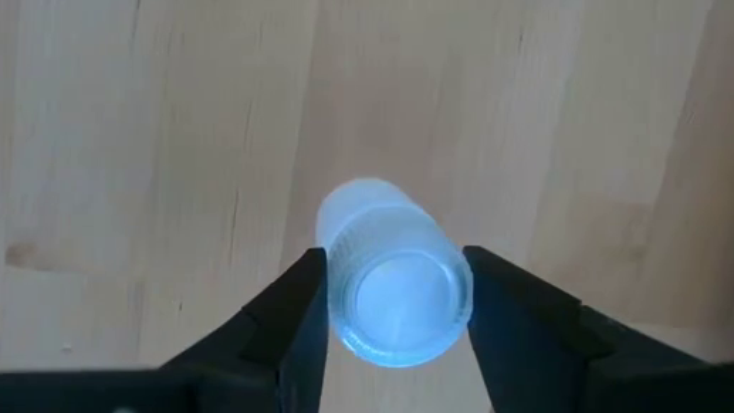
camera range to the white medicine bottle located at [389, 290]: 9.8 centimeters
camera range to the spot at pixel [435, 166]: 16.9 centimeters
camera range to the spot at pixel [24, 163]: 15.4 centimeters
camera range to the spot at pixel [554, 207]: 17.7 centimeters
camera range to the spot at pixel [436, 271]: 9.8 centimeters
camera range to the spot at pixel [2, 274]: 16.0 centimeters
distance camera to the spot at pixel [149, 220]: 16.2 centimeters
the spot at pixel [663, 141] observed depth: 17.6 centimeters
